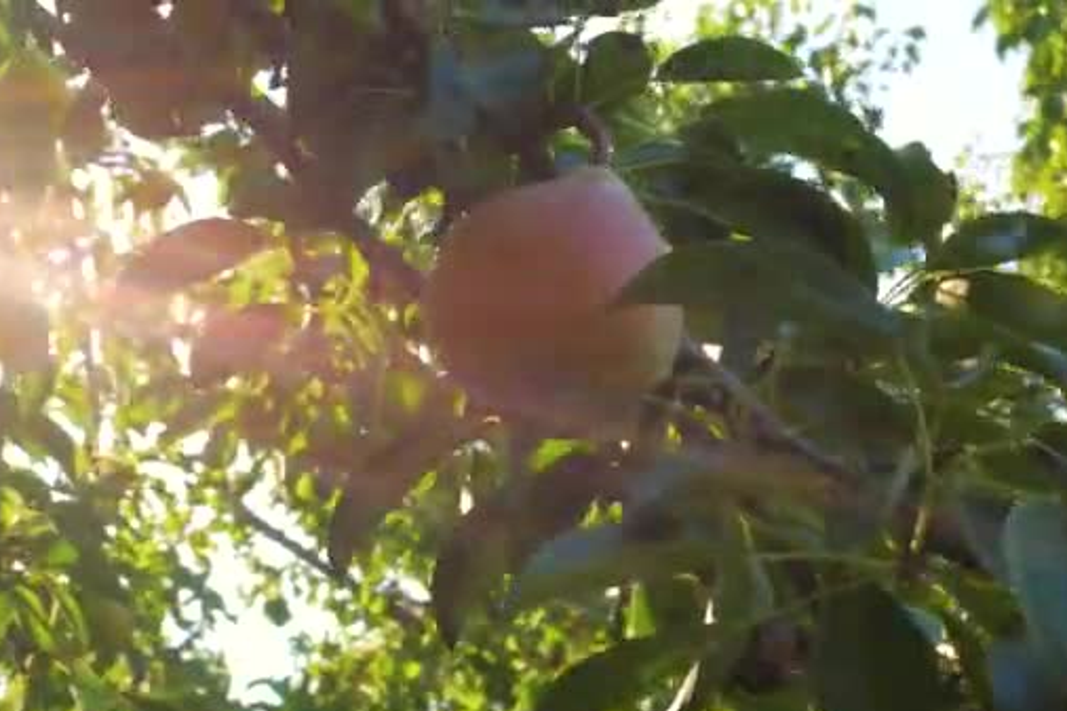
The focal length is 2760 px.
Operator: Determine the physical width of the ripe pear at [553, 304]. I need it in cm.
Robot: 7.5 centimetres
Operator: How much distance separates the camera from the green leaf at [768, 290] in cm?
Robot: 72.7 centimetres
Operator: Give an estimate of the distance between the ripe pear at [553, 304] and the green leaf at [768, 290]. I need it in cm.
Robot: 9.7 centimetres
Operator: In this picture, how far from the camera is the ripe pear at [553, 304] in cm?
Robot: 80.8 centimetres
